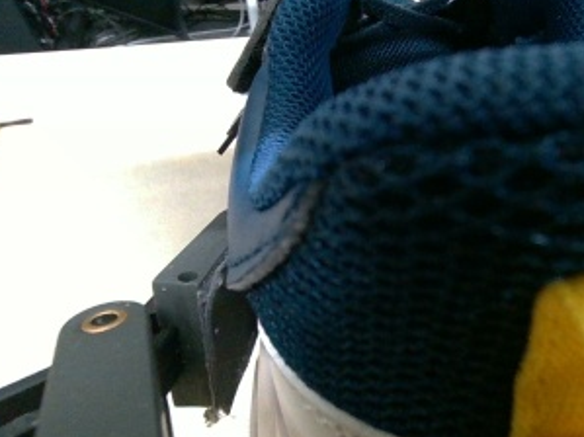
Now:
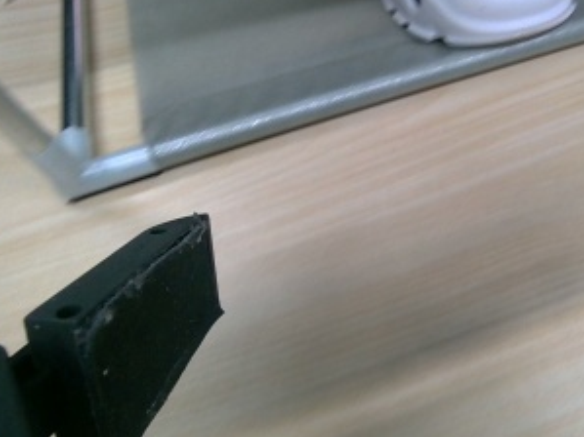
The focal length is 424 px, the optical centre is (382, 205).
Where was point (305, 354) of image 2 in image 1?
out of view
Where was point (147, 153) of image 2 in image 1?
out of view
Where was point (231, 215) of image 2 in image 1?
out of view
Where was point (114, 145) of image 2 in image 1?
out of view
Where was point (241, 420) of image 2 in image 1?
out of view
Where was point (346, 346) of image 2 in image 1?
out of view
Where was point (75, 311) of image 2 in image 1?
on the gripper
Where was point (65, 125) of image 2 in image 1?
out of view
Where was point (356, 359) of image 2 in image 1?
out of view
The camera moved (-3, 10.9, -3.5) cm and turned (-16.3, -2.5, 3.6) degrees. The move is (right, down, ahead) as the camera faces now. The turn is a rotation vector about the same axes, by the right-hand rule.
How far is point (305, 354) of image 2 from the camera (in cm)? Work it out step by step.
Match in image 1: out of view, so can't triangulate
Depth by eye ≈ 13.2 cm
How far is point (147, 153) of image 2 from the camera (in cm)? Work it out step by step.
Match in image 1: out of view, so can't triangulate
Depth by eye ≈ 15.9 cm
